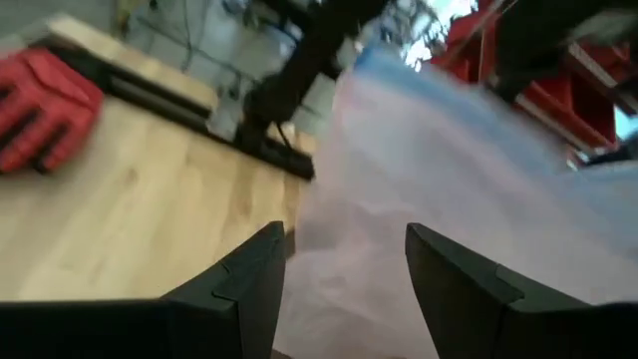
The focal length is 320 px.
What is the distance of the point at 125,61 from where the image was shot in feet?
2.117

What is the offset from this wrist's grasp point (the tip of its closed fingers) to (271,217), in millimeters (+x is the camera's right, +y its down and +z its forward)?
(-100, 44, 470)

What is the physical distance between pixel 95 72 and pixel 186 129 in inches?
6.59

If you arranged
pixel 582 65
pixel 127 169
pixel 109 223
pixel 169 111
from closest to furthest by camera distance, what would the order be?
pixel 109 223 < pixel 127 169 < pixel 169 111 < pixel 582 65

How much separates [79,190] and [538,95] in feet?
7.222

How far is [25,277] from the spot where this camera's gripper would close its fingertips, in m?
0.390

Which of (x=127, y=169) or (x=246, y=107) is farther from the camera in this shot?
(x=246, y=107)

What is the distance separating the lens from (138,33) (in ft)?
7.164

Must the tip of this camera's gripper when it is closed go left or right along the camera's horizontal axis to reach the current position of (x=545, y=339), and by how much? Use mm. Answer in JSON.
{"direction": "right", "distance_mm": 25}

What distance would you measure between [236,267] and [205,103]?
2.260ft

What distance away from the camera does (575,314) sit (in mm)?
45

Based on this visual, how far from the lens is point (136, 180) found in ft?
1.560

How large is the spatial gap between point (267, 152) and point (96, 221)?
0.342 meters

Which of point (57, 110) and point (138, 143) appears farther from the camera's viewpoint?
point (138, 143)

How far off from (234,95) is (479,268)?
29.15 inches

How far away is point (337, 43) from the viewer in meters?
0.482

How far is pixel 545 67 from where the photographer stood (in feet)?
0.479

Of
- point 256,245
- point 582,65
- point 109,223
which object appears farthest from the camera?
point 582,65

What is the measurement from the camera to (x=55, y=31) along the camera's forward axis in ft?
1.939

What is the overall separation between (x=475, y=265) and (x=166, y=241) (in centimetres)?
44.3

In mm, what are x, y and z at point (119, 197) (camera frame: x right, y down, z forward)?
(-280, 21, 442)

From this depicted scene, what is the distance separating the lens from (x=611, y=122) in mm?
2077

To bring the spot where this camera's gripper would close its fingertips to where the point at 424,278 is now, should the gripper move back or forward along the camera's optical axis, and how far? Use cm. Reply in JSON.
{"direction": "back", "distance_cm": 1.9}

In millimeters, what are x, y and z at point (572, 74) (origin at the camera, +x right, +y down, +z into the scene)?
(1479, -638, 1882)

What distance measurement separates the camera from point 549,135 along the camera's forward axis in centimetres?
212.8

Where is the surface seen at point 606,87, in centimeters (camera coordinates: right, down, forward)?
(164.9, -55.2, 185.0)

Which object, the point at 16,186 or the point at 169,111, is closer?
the point at 16,186
